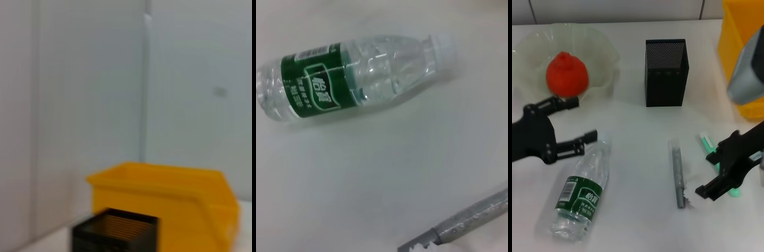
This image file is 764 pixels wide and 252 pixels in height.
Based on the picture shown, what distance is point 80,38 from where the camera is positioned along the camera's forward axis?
670mm

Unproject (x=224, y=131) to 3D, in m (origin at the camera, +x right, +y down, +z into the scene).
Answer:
(0.244, 0.013, 0.849)

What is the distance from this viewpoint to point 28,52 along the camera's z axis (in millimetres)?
555

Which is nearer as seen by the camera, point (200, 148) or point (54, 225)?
point (54, 225)

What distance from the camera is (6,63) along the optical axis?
0.518 m

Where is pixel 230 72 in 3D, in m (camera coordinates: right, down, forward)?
(0.253, -0.131, 0.835)

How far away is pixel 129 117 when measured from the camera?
0.868 meters

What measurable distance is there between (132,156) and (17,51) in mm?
449

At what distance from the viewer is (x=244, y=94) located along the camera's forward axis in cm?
82.3

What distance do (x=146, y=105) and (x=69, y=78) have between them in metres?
0.329

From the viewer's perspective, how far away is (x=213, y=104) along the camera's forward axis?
85.7cm

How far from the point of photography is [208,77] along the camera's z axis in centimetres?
85.7

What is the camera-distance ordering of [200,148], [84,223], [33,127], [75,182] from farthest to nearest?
[200,148], [75,182], [33,127], [84,223]

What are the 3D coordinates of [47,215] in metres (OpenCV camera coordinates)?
(-0.139, 0.159, 0.619)

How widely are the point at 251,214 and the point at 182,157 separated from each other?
0.239 metres

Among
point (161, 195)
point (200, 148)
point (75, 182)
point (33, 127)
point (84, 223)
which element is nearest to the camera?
point (84, 223)

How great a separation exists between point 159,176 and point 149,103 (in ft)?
1.124

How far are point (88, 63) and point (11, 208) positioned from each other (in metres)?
0.316

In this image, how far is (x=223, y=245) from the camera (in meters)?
0.455

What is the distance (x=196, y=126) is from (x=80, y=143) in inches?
13.16

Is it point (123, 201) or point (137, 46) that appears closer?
point (123, 201)

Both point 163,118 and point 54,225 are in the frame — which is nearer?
point 54,225

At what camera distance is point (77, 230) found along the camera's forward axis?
353 millimetres
